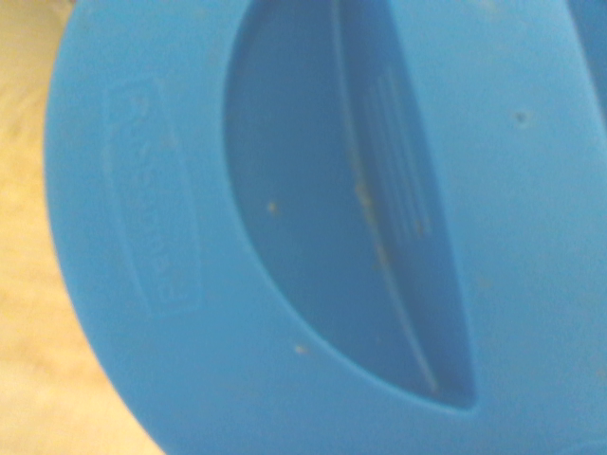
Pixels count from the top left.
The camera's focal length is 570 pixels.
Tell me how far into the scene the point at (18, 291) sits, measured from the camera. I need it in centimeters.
The point at (18, 291) sits about 40 cm away.

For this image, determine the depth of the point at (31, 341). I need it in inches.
The camera is 16 in from the point at (31, 341).

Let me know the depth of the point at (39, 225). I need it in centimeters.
Close to 41 cm.

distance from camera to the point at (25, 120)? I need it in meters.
The depth is 0.42 m.

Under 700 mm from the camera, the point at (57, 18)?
yes

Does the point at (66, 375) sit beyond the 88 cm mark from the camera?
no

